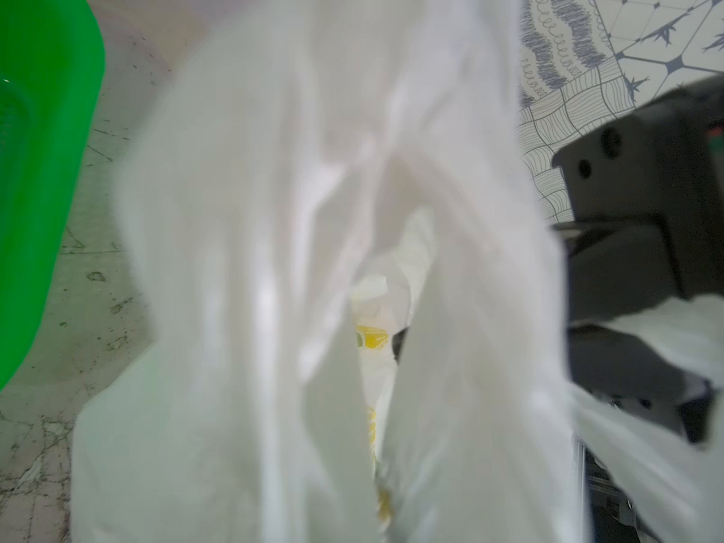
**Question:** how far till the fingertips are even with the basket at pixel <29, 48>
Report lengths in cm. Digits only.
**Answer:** 17.6

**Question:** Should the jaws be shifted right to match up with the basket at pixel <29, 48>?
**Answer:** Nope.

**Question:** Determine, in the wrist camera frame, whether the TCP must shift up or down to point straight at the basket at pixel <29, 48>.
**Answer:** up

